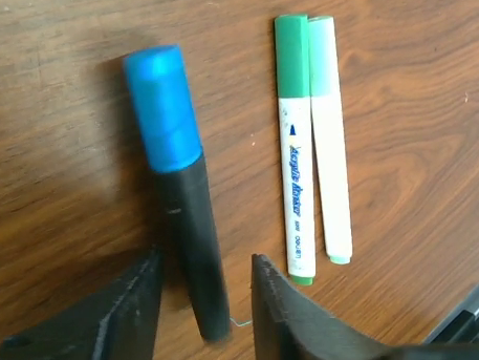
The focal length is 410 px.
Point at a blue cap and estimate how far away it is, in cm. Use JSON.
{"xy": [154, 70], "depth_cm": 10.4}
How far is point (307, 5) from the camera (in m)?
0.16
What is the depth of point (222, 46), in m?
0.14
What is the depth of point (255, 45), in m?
0.15
